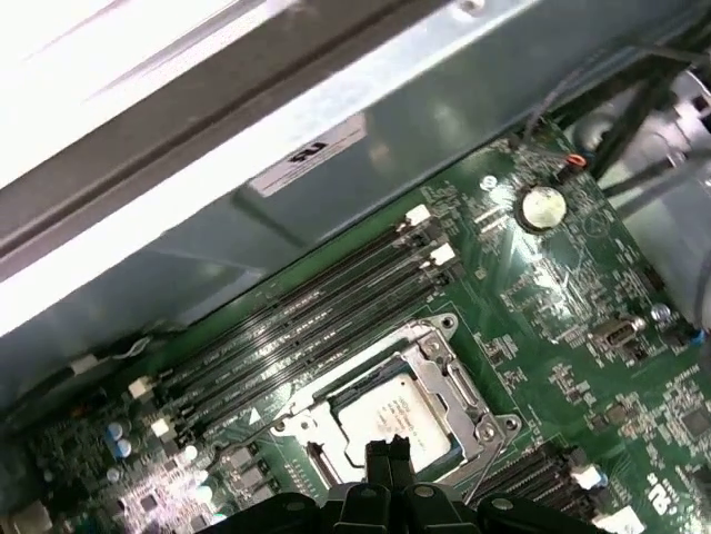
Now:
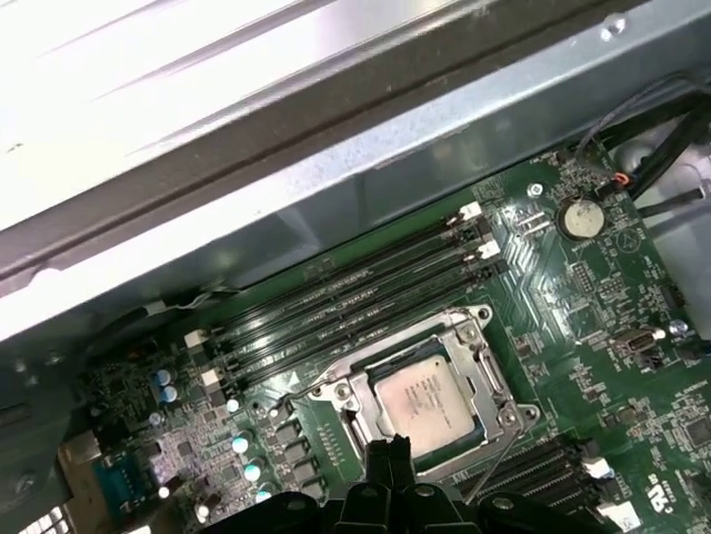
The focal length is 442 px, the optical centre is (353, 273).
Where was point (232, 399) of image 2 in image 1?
[190, 446]
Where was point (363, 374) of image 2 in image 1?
[325, 403]
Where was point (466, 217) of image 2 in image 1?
[414, 222]
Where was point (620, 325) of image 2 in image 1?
[597, 317]
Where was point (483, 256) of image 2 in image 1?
[437, 262]
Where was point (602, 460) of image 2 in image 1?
[592, 467]
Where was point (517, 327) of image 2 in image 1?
[486, 333]
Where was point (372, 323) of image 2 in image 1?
[330, 346]
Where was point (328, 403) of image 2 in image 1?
[293, 438]
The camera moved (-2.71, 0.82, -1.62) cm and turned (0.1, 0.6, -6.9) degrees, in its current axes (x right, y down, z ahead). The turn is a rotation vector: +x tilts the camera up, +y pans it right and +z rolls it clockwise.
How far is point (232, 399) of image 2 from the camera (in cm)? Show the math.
Same point in image 1: (190, 446)
Lens distortion: small
With the camera's turn undone = (190, 446) rotated by (-0.1, -0.6, 6.9) degrees = (165, 426)
Shift in x = 165 - 232 = -67 px
Pixels from centre = 165 - 353 = -188 px
Depth = (focal length · move right - pixels from centre · move ahead) / shift = (442 · (-2.71) - (-188) · (-1.62)) / (-67) = (-1197.82 - 304.56) / (-67) = -1502.38 / (-67) = 22.4 cm
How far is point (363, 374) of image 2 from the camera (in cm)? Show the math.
Same point in image 1: (325, 403)
Lens distortion: small
With the camera's turn undone = (325, 403) rotated by (-0.1, -0.6, 6.9) degrees = (305, 399)
Shift in x = 305 - 363 = -58 px
Pixels from centre = 305 - 353 = -48 px
Depth = (focal length · move right - pixels from centre · move ahead) / shift = (442 · (-2.71) - (-48) · (-1.62)) / (-58) = (-1197.82 - 77.76) / (-58) = -1275.58 / (-58) = 22.0 cm
